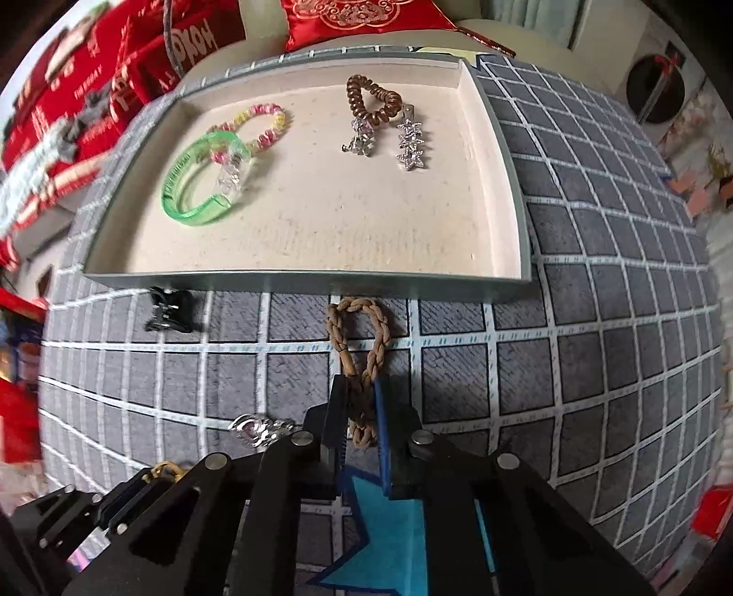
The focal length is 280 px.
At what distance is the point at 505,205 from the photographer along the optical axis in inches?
5.00

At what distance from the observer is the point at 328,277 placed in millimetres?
114

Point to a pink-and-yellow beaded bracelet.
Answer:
(257, 123)

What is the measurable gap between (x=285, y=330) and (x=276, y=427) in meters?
0.051

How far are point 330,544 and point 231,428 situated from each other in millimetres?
83

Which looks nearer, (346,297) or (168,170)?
(346,297)

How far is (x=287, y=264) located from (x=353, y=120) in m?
0.116

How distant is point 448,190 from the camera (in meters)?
0.153

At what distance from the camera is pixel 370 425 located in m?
0.124

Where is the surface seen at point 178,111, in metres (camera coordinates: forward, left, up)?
(0.197, 0.193, 0.216)

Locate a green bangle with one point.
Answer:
(197, 193)

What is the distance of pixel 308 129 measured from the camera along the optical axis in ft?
0.580

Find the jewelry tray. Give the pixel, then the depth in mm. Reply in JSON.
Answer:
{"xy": [293, 279], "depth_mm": 121}

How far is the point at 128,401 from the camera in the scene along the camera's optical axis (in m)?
0.143

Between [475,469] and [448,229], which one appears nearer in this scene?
[475,469]

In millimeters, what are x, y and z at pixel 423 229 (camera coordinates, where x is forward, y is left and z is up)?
(148, -35, 46)

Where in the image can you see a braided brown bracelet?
(360, 339)

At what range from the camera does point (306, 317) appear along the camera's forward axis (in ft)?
0.473

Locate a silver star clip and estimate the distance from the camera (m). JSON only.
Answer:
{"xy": [412, 144], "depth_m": 0.163}

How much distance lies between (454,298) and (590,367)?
9.6cm

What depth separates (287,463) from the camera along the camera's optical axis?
65mm

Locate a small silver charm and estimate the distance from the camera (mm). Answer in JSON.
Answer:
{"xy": [257, 426], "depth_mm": 132}

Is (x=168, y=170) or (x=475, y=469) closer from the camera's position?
(x=475, y=469)
